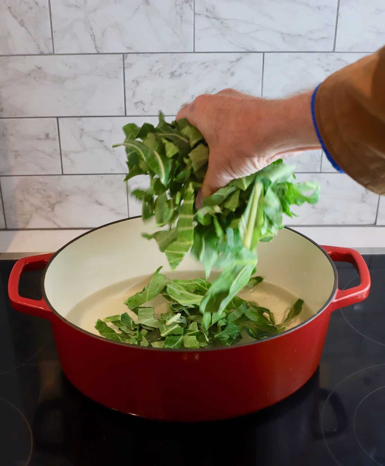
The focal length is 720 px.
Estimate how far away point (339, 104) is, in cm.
61.7
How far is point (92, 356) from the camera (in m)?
0.762
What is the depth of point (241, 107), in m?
0.691
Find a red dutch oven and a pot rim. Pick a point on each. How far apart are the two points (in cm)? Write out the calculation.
Red dutch oven: at (184, 366), depth ≈ 73.5 cm
Pot rim: at (185, 350), depth ≈ 72.2 cm
Gap in the image plane ≈ 1.9 cm
Depth gap = 73.5 - 72.2 = 1.3 cm
Straight-line distance = √(gap in the image plane² + depth gap²) = √(1.9² + 1.3²) = 2.3 cm
